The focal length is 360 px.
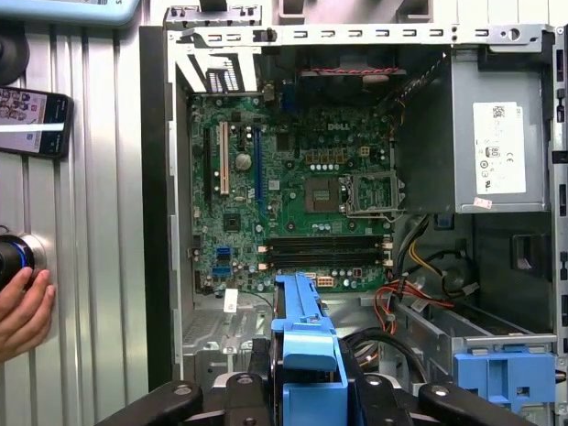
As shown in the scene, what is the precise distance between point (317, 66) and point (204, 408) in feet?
0.922

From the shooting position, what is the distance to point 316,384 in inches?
4.55

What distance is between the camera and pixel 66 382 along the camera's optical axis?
0.456 m

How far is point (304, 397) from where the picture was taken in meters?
0.112

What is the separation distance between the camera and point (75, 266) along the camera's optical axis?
455 millimetres

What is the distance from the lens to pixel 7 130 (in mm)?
441

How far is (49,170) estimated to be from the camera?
454mm

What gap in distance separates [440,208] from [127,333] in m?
0.397

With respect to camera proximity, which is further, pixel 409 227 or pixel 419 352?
pixel 409 227

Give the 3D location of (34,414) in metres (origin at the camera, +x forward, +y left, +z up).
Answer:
(0.453, 0.319, -0.258)

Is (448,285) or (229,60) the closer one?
(229,60)

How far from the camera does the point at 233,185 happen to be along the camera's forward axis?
1.454 feet

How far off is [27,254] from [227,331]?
278 millimetres

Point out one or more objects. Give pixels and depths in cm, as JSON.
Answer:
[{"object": "phone", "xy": [28, 119], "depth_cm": 44.1}]

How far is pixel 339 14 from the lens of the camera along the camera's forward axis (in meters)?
0.458

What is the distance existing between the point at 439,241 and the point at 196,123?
0.338 m

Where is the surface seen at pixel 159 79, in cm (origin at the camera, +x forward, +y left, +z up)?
(28.6, 9.9, 10.6)
